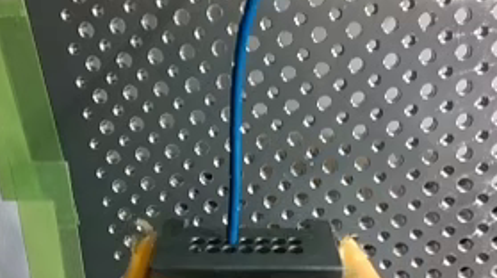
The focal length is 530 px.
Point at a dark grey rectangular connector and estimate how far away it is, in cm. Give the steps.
Pixel: (273, 273)
Edge pixels: (152, 266), (341, 266)
Size in pixels = 341 - 152 = 189 px
Actual size ≈ 4.0 cm
Distance = focal length * actual size / size in pixels = 530 * 4.0 / 189 = 11.2 cm
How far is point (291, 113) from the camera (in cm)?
33.1
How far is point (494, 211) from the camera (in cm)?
33.9
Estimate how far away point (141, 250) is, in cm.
12.8
